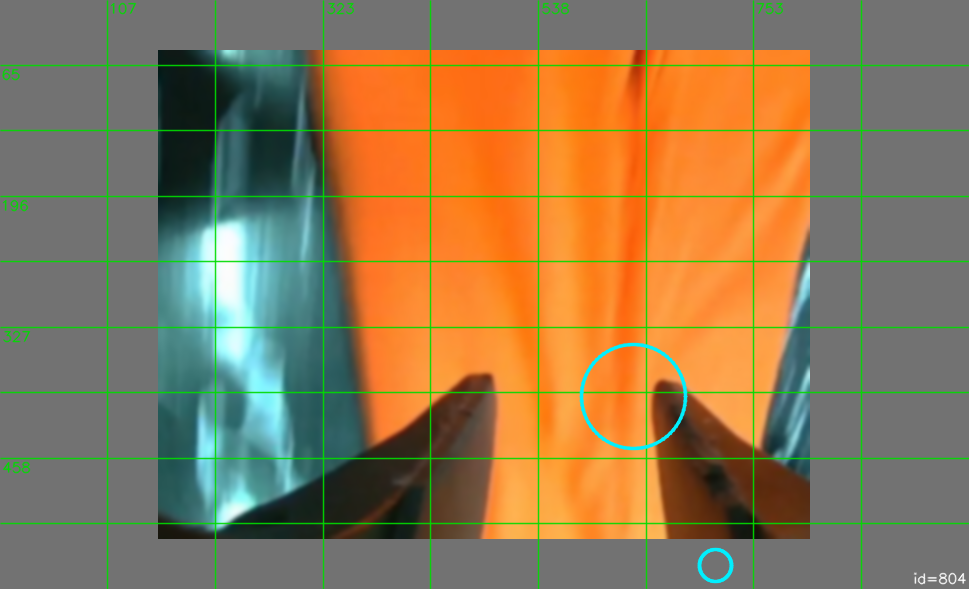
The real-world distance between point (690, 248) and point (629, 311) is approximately 0.036 meters.
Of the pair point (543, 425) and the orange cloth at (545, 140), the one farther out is point (543, 425).
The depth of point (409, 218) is 0.204 meters.
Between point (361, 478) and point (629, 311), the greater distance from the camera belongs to point (629, 311).
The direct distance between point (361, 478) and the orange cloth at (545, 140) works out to 0.141 meters.
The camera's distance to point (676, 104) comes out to 0.229 meters.
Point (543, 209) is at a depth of 0.220 meters.
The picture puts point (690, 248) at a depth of 0.269 meters.
